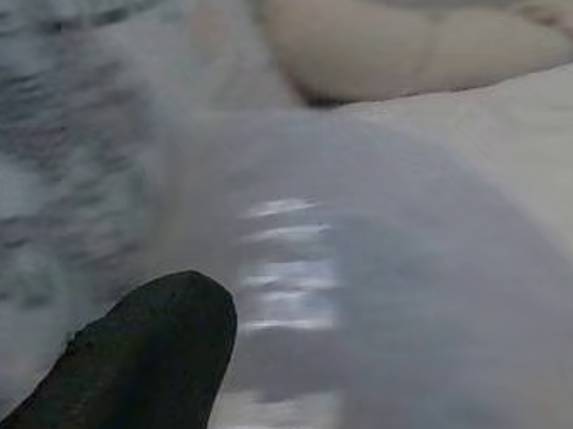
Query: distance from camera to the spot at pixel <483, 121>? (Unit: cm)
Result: 94.1
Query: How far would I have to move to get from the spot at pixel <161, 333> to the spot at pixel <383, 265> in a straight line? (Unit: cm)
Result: 12.5
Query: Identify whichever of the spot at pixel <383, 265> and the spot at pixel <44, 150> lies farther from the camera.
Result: spot at pixel <44, 150>
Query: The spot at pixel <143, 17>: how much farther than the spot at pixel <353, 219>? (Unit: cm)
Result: 25.7
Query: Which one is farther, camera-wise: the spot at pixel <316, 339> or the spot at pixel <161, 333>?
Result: spot at pixel <316, 339>
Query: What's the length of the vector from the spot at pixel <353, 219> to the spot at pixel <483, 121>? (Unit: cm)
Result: 77.7
